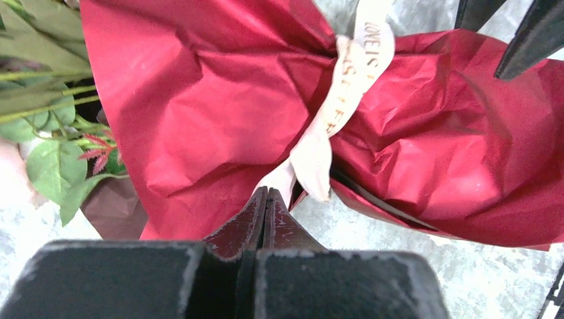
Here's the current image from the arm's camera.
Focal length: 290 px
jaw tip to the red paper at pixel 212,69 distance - 0.073 m.
